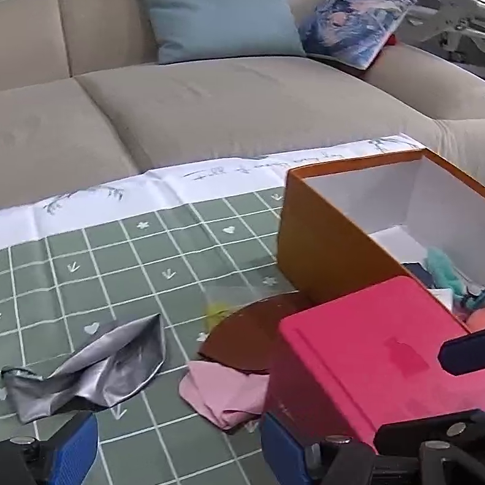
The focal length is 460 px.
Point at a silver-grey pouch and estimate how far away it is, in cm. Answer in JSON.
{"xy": [93, 374], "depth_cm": 35.4}
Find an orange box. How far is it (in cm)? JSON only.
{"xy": [330, 233], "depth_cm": 37.1}
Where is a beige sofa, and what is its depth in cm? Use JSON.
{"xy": [53, 116], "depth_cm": 81.0}
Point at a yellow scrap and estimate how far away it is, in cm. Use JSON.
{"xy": [219, 309], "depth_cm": 43.4}
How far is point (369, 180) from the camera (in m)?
0.453
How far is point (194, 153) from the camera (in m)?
0.689
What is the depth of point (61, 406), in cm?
35.3
